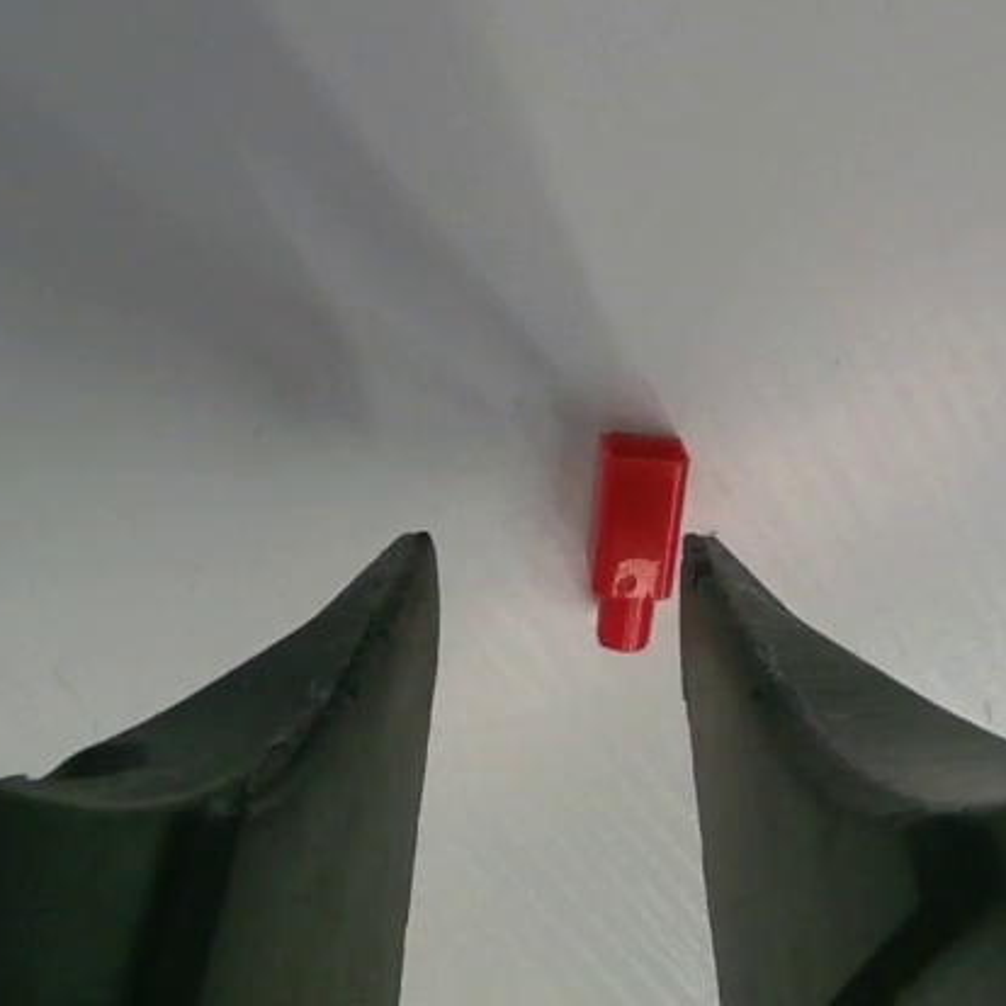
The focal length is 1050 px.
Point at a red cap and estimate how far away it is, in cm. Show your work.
Pixel: (637, 533)
Opposite edges: (627, 653), (645, 433)
Span in pixels = √((645 - 627)² + (653 - 433)²) = 221 px
True span ≈ 3.7 cm
Distance from the camera = focal length · true span / span in pixels = 1050 · 3.7 / 221 = 17.6 cm
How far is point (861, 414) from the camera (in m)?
0.17
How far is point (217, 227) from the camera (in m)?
0.15
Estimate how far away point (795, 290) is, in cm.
15.9
